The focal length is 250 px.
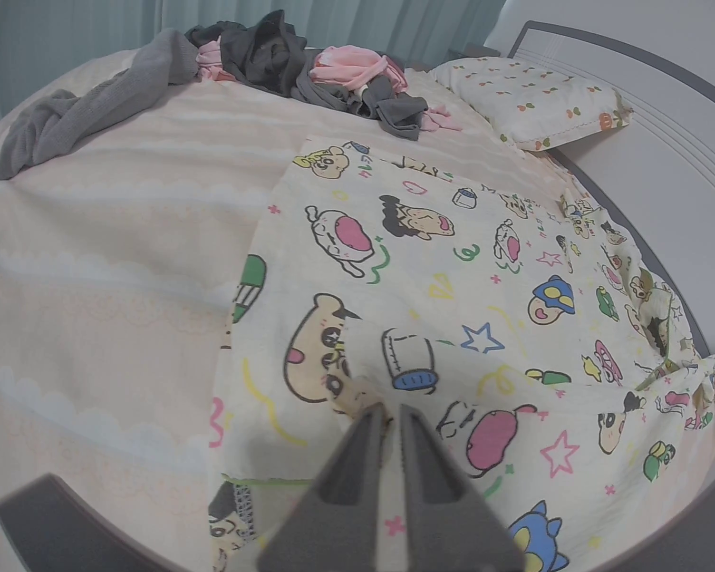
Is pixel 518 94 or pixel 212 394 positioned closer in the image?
pixel 212 394

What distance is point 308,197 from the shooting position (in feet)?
0.549

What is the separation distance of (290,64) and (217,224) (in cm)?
29.4

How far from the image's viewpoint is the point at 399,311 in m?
0.126

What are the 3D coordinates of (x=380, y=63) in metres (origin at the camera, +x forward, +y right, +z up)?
(0.266, 0.022, 0.306)

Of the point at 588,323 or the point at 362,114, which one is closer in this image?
the point at 588,323

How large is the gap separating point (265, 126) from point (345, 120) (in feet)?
0.330

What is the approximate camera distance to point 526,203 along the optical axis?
0.790 feet

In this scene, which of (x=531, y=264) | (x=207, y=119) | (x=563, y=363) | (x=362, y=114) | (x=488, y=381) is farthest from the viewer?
(x=362, y=114)

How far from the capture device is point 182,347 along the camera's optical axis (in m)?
0.100

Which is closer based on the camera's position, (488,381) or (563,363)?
(488,381)

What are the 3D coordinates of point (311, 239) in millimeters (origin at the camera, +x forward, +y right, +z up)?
(145, -28, 27)

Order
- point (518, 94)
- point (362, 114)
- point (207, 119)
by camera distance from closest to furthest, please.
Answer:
point (207, 119) → point (362, 114) → point (518, 94)

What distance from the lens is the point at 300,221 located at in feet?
0.500

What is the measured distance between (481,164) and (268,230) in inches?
12.17

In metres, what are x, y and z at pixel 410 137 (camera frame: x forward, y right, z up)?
(0.294, 0.066, 0.200)

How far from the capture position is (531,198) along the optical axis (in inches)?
11.21

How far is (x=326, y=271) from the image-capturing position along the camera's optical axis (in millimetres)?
133

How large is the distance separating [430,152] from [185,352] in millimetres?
314

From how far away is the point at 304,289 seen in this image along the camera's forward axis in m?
0.123

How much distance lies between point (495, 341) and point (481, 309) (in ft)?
0.073

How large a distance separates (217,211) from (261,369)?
0.369 feet

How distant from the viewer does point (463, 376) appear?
0.300 feet
